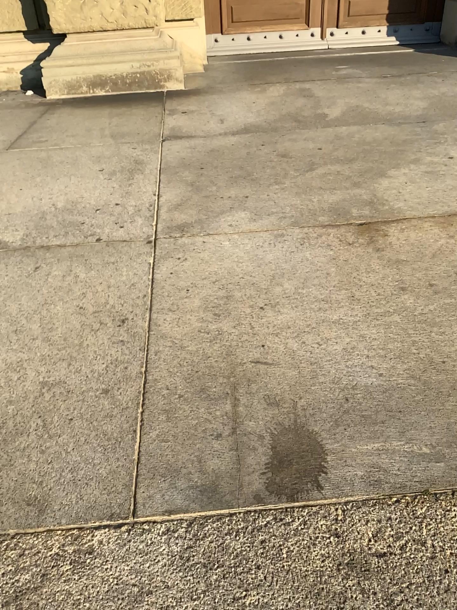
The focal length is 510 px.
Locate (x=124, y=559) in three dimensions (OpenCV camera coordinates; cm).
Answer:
(-23, 56, 111)

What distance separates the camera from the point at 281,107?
406 cm

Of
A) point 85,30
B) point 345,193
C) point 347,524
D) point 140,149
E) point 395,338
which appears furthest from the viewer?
point 85,30

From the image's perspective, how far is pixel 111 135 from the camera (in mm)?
3594

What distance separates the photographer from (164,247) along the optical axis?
7.34ft

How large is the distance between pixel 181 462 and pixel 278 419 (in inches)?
11.6

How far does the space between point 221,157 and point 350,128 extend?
3.33ft

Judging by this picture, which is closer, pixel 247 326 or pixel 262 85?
pixel 247 326

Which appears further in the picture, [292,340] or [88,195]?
[88,195]

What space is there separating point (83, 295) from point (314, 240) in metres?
1.01

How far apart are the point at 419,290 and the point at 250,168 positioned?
143 cm

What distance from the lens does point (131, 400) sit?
4.91 ft

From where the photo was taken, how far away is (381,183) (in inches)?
106

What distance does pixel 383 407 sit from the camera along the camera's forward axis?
1430 millimetres

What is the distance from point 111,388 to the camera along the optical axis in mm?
1542

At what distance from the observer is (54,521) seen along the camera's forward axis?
46.5 inches

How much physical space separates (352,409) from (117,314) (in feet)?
2.97

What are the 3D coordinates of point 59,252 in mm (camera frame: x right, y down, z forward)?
(-753, -234, 2250)

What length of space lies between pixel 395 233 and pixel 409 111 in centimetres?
201

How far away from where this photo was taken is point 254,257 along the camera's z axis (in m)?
2.14

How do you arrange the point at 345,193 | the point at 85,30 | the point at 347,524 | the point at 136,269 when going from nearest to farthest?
1. the point at 347,524
2. the point at 136,269
3. the point at 345,193
4. the point at 85,30

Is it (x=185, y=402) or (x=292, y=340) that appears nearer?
(x=185, y=402)

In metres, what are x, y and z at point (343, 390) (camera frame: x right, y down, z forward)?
(0.34, 0.25, 1.49)
